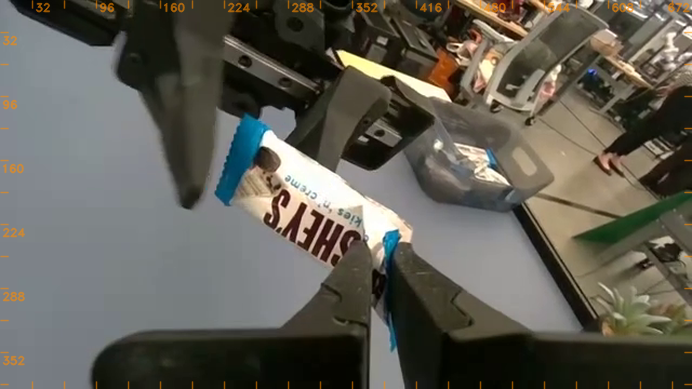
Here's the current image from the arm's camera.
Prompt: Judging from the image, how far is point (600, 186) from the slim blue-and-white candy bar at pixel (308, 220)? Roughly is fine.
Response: about 4.2 m

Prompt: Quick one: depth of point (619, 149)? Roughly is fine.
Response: about 4.0 m

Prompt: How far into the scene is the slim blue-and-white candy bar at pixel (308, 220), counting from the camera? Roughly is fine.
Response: about 0.1 m

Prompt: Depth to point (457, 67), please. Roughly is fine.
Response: about 2.3 m

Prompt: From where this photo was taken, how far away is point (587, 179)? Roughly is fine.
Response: about 3.4 m

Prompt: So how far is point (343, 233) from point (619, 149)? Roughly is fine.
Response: about 5.0 m

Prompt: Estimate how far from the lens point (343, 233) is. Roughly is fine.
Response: about 0.1 m

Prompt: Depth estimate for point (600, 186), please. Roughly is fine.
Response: about 3.5 m

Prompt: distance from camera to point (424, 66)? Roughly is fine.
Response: about 2.2 m

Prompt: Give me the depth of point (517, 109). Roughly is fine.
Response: about 2.3 m

